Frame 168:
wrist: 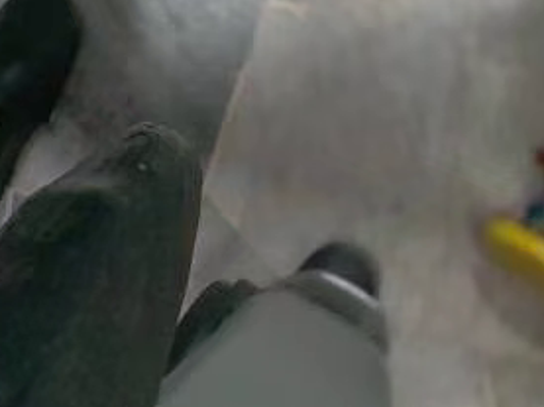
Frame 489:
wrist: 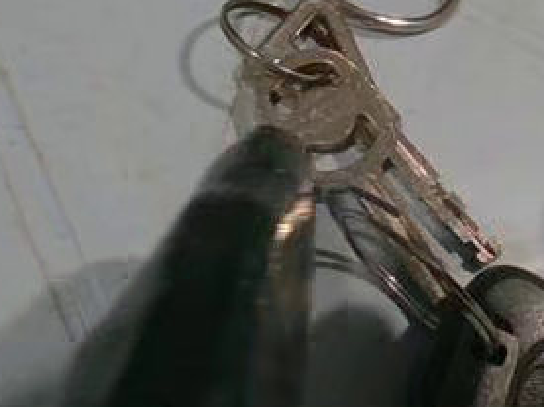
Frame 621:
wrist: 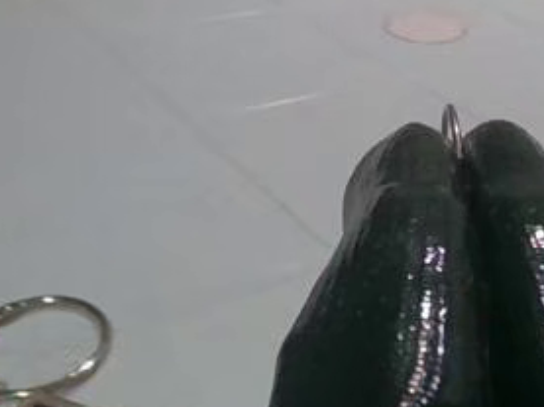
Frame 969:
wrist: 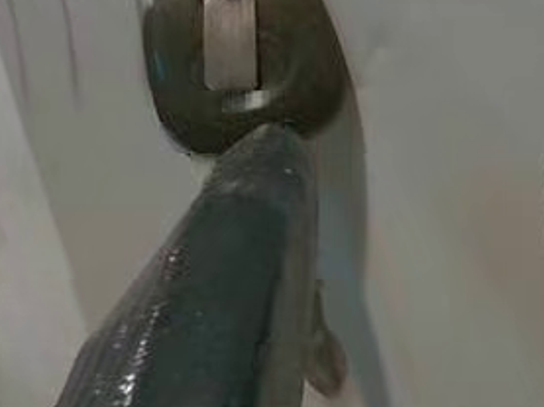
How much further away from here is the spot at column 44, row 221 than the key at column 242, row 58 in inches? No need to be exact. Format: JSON {"result_in": 9}
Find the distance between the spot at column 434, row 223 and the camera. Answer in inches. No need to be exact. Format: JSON {"result_in": 5}
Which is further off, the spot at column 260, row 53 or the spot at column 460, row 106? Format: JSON {"result": "spot at column 260, row 53"}
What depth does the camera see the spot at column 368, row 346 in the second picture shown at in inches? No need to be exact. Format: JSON {"result_in": 5}
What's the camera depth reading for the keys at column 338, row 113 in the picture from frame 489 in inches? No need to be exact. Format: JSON {"result_in": 5}
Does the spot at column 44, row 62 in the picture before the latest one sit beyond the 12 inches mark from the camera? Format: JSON {"result": true}
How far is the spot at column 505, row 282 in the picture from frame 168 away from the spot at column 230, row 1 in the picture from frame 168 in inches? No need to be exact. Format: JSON {"result_in": 12}
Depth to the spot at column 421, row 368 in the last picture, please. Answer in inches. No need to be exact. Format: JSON {"result_in": 6}
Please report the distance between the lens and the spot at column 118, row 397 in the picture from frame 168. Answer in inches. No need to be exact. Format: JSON {"result_in": 3}
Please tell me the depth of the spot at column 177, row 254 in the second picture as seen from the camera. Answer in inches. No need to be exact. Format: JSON {"result_in": 3}
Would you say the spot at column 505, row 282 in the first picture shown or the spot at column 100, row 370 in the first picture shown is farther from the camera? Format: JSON {"result": "spot at column 505, row 282 in the first picture shown"}
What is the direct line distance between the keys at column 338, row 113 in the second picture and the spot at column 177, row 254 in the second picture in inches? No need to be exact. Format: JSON {"result_in": 2}
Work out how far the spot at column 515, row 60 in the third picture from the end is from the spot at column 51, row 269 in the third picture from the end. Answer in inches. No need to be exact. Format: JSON {"result_in": 4}
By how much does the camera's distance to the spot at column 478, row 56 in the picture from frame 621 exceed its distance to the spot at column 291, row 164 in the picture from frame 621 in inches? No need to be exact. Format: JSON {"result_in": 3}
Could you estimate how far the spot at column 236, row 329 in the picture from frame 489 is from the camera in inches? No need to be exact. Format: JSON {"result_in": 3}
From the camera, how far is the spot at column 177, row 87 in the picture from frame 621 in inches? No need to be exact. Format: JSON {"result_in": 15}
